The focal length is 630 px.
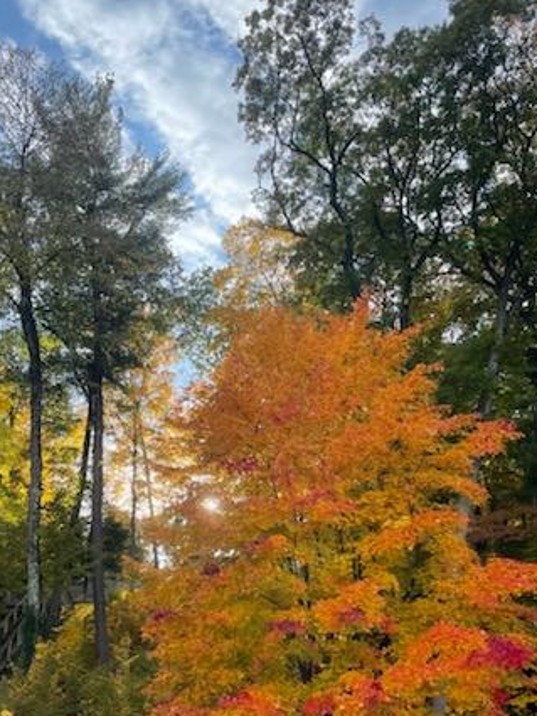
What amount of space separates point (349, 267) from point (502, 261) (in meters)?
4.49

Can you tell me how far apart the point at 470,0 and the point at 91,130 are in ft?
36.8

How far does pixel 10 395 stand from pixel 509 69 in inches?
760

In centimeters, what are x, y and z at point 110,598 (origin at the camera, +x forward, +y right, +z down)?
(2371, -608, 927)

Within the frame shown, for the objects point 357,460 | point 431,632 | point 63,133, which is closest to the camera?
point 431,632

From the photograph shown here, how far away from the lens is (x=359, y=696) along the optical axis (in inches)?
267

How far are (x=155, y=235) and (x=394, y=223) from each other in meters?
7.50

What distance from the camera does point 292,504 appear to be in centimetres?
795

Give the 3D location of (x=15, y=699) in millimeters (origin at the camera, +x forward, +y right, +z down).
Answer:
(13712, -5664, 7672)

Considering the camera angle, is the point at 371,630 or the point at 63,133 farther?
the point at 63,133

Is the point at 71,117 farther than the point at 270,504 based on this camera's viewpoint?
Yes

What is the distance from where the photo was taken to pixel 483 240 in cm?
1756

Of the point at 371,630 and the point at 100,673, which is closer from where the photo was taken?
the point at 371,630

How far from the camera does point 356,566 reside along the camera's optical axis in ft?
28.4

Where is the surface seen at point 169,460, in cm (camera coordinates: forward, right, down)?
(1039, -165, 172)

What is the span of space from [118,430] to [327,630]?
21.4 meters

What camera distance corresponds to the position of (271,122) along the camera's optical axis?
64.5 ft

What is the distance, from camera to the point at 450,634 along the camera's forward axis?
273 inches

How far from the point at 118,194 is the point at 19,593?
52.1 ft

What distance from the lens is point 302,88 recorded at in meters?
19.0

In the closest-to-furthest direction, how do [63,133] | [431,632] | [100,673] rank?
1. [431,632]
2. [100,673]
3. [63,133]

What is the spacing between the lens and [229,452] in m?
9.15

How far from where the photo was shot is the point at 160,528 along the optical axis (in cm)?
911
